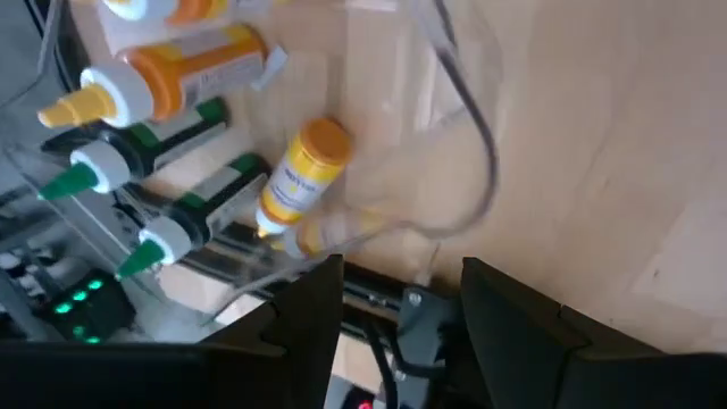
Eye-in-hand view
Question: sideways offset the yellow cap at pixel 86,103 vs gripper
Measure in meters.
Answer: left: 0.132 meters

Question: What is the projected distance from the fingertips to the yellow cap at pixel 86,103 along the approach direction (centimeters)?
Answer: 6.7 centimeters

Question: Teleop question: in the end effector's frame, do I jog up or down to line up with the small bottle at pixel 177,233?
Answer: down

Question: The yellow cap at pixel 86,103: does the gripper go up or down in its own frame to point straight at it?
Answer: up

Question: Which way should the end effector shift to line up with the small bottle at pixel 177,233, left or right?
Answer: left

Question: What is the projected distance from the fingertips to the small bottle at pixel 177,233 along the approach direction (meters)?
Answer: 0.108 meters

